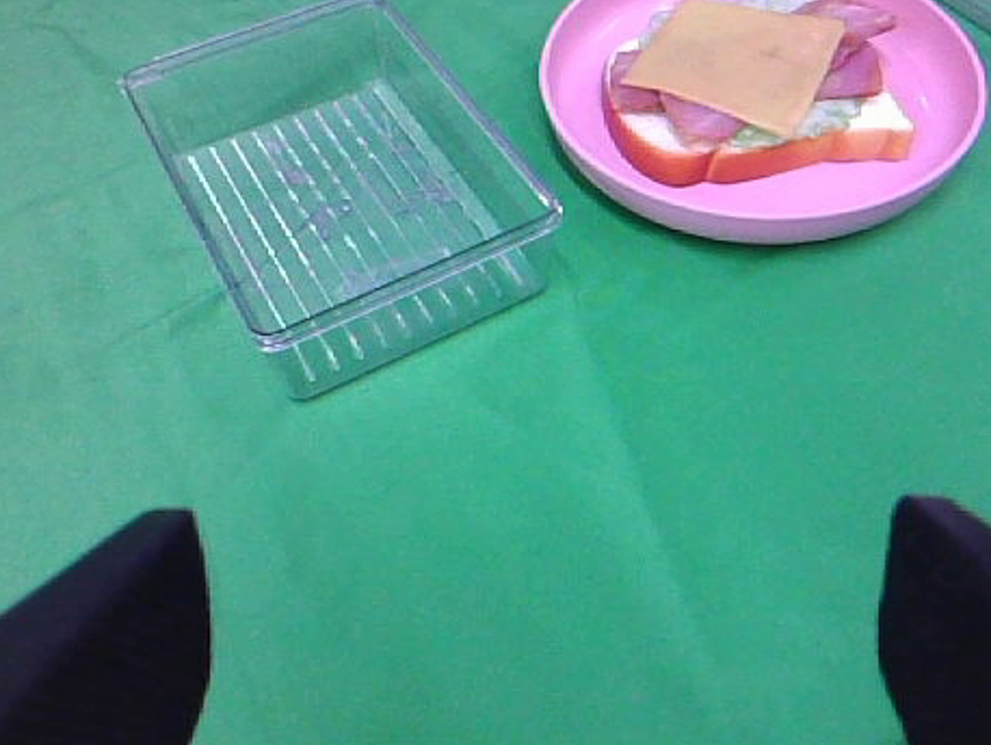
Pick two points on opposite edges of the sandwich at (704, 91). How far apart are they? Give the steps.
Physical size ≈ 13.3 cm
Edge pixels: (605, 106), (881, 66)
Size in the image = √((881 - 605)² + (106 - 66)²) = 279 px
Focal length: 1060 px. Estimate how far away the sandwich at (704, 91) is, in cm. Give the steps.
Distance from the camera = focal length · physical size / size in the image = 1060 · 13.3 / 279 = 50.5 cm
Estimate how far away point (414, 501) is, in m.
0.40
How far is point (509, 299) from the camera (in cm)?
46.0
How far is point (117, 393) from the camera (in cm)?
44.1
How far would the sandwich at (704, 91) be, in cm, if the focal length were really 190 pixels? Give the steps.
Distance from the camera = focal length · physical size / size in the image = 190 · 13.3 / 279 = 9.1 cm
